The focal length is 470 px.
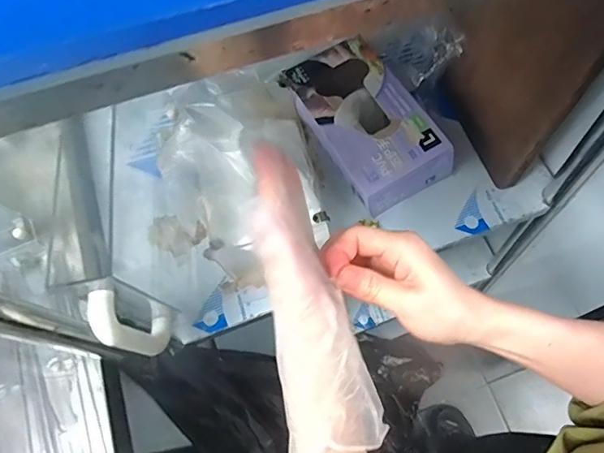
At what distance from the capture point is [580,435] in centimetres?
30.8

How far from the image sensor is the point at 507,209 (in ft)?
1.929

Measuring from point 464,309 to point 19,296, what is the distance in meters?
0.530

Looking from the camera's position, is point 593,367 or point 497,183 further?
point 497,183

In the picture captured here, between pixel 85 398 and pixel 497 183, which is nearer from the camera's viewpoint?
pixel 85 398

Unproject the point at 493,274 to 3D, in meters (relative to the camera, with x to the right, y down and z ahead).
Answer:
(0.385, 0.096, 0.901)

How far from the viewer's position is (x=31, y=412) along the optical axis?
53.0cm

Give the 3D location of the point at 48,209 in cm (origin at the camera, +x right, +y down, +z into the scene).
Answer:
(-31.5, -2.2, 64.3)

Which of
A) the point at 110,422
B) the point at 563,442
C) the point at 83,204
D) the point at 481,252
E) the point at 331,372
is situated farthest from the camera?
the point at 481,252

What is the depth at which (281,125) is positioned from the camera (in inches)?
23.02

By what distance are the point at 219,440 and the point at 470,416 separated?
698mm

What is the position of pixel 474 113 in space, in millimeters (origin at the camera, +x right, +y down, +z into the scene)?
(231, -151, 599)

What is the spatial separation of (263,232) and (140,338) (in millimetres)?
302

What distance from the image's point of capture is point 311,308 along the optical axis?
0.855 feet

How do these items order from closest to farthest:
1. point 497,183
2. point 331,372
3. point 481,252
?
point 331,372 < point 497,183 < point 481,252

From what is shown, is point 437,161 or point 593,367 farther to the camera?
point 437,161

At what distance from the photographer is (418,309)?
288mm

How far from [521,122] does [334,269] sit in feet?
1.100

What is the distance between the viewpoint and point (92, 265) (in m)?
0.619

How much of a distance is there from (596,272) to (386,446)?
0.626 meters

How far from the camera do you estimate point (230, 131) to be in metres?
0.549

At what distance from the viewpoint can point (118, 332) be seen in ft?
1.460

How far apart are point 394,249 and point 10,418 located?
45.6 cm
